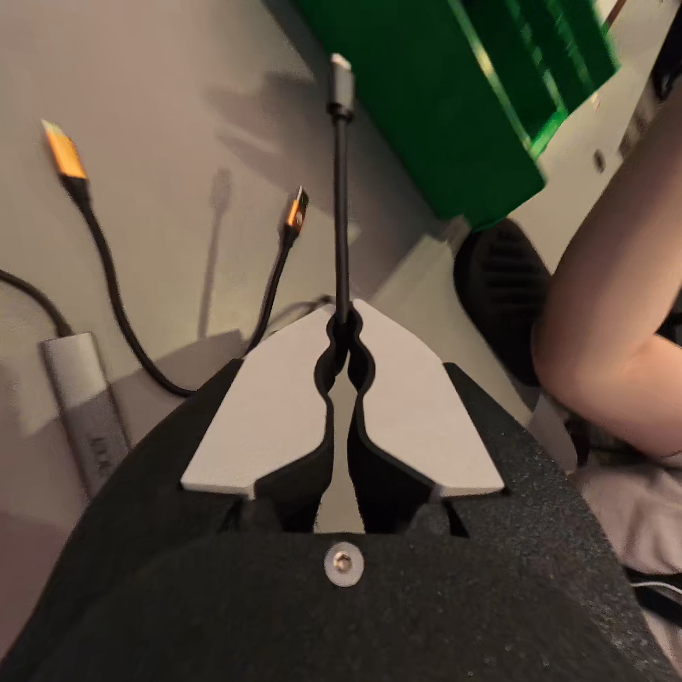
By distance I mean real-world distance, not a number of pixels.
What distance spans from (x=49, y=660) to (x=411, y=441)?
62 millimetres

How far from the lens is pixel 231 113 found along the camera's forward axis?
21.8 cm

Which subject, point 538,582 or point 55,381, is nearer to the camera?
point 538,582

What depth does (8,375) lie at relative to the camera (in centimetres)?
16.1

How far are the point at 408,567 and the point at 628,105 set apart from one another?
992 mm

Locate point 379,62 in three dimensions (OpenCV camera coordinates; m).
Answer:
(0.028, -0.205, 0.236)

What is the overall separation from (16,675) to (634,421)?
1.422 ft

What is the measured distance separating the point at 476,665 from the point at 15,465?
0.206m

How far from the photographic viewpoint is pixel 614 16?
639 millimetres

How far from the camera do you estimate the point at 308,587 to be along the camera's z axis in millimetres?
48

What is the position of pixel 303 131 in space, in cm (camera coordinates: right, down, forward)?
(-2.8, -15.8, 24.5)

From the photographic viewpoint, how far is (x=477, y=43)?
0.191m

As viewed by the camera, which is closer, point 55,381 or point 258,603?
point 258,603

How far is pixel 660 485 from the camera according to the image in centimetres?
31.6

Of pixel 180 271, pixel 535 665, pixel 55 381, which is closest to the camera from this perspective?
pixel 535 665

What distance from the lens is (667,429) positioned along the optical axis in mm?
313

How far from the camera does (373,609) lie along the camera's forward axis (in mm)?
46

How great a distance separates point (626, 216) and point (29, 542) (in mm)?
409

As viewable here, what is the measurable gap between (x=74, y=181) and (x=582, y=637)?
0.239 metres

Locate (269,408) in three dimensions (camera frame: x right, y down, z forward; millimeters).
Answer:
(-17, 16, 81)

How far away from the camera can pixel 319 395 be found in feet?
0.277

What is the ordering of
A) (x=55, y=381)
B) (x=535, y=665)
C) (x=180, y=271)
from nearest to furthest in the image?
1. (x=535, y=665)
2. (x=55, y=381)
3. (x=180, y=271)

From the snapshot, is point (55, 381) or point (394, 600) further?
point (55, 381)
